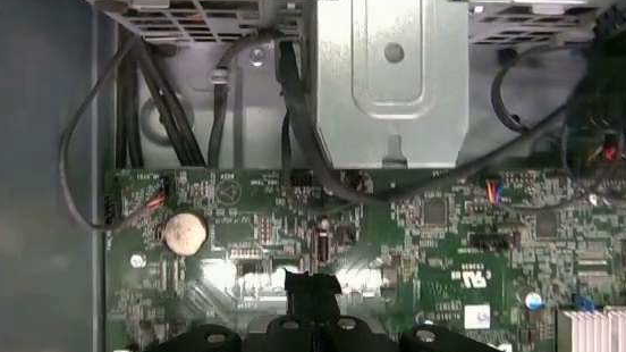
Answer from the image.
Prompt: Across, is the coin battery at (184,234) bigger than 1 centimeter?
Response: yep

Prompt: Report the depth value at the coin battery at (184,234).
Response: 0.216 meters.

